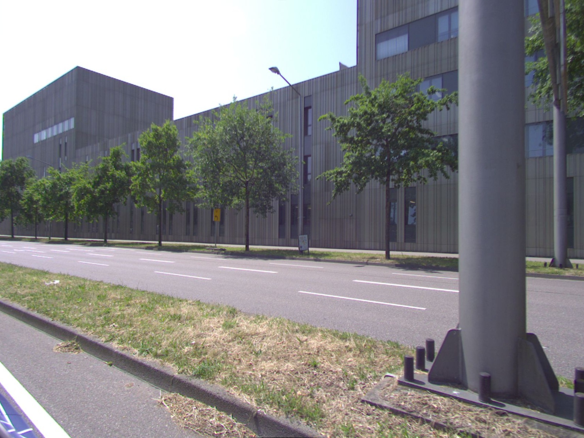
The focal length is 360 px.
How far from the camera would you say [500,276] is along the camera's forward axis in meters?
13.0

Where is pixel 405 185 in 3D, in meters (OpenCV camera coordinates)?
(7.64, -2.16, 24.65)

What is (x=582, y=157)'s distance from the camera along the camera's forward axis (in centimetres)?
1887

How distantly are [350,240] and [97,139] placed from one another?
169 ft

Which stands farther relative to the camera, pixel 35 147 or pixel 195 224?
pixel 35 147

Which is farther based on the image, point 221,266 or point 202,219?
point 202,219

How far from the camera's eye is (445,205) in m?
23.1

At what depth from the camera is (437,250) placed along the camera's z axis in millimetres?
23326

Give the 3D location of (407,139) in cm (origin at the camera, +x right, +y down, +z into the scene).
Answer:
(534, -357, 1696)

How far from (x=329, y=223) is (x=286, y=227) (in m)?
4.23

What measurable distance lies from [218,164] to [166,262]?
9495 mm

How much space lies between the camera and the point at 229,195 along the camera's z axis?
78.8 ft

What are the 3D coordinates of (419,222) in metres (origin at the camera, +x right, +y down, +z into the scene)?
(8.38, 0.23, 24.01)

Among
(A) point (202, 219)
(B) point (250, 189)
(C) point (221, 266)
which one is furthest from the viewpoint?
(A) point (202, 219)

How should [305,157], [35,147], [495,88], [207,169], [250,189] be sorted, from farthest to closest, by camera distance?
1. [35,147]
2. [305,157]
3. [250,189]
4. [207,169]
5. [495,88]

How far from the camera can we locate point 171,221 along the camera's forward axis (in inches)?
1640

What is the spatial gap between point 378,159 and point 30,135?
252ft

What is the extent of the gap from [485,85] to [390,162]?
1631cm

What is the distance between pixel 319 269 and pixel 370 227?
12470 mm

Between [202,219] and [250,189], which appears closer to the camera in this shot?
[250,189]

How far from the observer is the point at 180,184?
2987 centimetres

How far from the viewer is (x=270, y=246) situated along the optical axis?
31933mm

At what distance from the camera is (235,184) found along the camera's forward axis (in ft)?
78.3
